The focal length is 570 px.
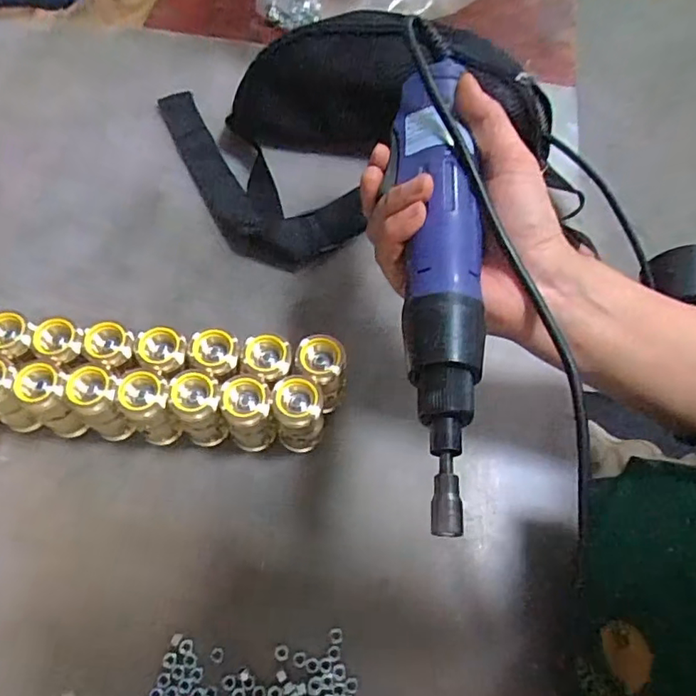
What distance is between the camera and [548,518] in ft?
1.330

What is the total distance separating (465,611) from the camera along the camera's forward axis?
35.7cm

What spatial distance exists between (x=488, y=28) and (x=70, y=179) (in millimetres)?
479

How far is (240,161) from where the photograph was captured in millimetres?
508

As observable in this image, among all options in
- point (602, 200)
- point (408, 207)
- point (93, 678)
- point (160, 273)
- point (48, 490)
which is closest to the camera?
point (408, 207)

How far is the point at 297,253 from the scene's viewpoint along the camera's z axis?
0.451 m

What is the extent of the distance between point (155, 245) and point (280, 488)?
229mm

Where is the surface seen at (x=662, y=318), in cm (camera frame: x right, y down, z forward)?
(16.6, -1.5, 30.7)

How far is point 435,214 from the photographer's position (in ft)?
0.951

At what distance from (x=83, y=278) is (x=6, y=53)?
0.872ft

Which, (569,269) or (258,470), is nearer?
(569,269)

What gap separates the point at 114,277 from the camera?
1.471ft

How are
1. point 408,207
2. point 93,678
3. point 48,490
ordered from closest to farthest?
point 408,207
point 93,678
point 48,490

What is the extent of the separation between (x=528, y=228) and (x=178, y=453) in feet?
0.857

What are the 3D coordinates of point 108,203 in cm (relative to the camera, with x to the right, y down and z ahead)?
(-20.1, -12.0, 47.1)

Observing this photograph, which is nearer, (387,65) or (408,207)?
(408,207)

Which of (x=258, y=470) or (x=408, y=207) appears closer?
(x=408, y=207)

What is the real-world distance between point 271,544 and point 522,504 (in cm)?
18.1

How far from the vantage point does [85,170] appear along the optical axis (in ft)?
1.588

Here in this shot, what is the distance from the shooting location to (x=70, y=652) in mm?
320

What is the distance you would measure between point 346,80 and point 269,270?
0.171 m

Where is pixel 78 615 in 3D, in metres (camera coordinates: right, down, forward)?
(-0.164, 0.163, 0.330)

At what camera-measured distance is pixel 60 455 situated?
380 mm
